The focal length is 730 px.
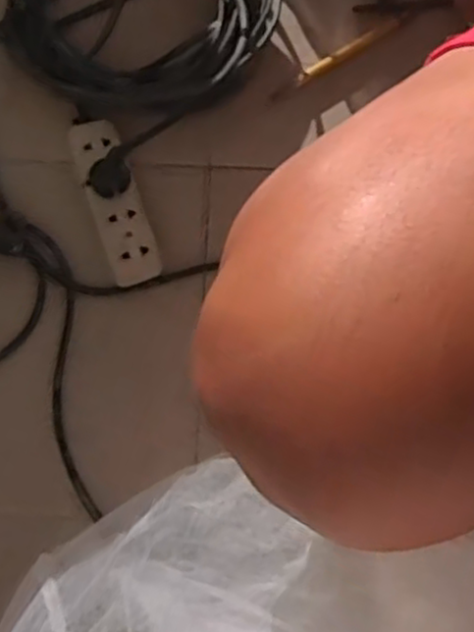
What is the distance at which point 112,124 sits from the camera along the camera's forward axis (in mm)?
618

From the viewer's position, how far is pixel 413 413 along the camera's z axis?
208 millimetres

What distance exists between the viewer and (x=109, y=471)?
601 millimetres

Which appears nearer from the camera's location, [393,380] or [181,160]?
[393,380]

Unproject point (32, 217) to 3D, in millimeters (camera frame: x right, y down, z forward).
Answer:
(-177, -86, 626)

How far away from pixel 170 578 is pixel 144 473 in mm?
231

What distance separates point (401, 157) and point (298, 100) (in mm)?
430

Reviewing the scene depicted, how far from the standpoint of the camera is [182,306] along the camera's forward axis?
615 millimetres

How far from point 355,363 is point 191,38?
488 mm

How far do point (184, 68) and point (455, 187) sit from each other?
0.429 m

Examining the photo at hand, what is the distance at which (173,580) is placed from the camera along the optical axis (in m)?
0.357

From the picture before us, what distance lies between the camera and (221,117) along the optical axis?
0.645 m

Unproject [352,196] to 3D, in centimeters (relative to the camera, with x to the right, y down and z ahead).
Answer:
(3.7, -3.8, 23.1)

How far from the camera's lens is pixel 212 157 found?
641mm

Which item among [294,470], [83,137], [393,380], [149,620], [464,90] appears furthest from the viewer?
[83,137]

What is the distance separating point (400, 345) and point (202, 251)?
43.5 cm

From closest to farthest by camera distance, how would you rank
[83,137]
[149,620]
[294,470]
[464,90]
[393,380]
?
[393,380], [294,470], [464,90], [149,620], [83,137]

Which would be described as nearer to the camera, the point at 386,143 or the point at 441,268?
the point at 441,268

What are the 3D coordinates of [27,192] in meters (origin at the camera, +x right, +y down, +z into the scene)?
(-0.183, -0.109, 0.629)

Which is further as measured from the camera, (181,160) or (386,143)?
(181,160)

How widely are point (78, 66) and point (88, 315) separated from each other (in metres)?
0.212

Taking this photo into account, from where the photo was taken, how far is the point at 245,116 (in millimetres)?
642

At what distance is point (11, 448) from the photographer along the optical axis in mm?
631
